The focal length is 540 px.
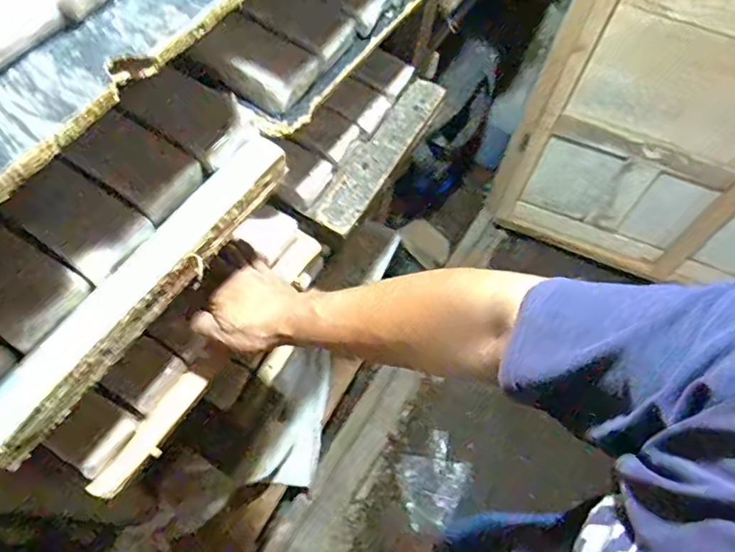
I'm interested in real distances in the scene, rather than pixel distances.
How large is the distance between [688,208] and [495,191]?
1.735ft

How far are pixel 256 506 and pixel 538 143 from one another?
119.6 centimetres

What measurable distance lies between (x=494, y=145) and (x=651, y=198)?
0.459 metres

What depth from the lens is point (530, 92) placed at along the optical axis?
1.485 m

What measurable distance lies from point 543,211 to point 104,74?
61.68 inches

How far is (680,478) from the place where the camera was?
0.796 ft

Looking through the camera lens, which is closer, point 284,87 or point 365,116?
point 284,87

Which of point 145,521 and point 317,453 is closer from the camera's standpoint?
point 145,521

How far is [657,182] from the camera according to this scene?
1433 millimetres

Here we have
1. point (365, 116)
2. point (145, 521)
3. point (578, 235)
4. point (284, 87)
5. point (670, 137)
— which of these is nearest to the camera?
point (284, 87)

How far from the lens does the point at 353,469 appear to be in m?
1.356

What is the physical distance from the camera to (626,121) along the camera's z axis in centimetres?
134.7

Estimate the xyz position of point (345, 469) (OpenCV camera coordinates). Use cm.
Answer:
(-5.5, 48.0, 134.6)

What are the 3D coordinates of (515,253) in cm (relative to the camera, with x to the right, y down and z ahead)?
(49.2, -7.6, 180.6)

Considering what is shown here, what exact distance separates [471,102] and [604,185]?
44.0 cm

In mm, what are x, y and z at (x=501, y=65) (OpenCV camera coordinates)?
(359, -562, 1441)

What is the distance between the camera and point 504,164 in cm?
166.2

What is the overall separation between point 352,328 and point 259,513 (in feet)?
3.042

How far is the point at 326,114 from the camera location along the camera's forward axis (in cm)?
75.4

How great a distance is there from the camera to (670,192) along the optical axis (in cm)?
143.8

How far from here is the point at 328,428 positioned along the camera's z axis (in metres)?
1.370

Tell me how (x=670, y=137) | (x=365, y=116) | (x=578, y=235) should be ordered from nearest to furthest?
(x=365, y=116), (x=670, y=137), (x=578, y=235)

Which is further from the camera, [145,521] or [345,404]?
[345,404]
